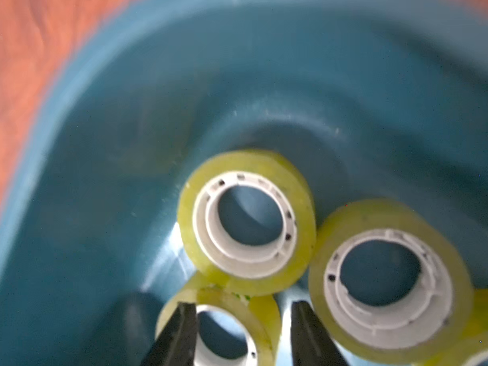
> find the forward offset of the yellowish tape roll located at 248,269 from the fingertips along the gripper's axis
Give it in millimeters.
9 mm
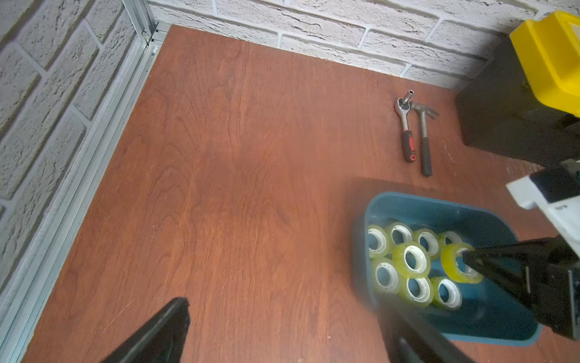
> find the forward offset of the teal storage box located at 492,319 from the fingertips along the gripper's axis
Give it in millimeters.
121 mm
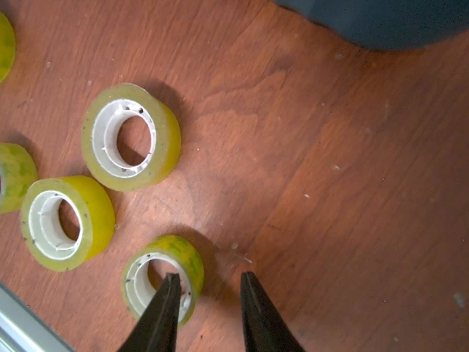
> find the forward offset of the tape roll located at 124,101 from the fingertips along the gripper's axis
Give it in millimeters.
38 mm
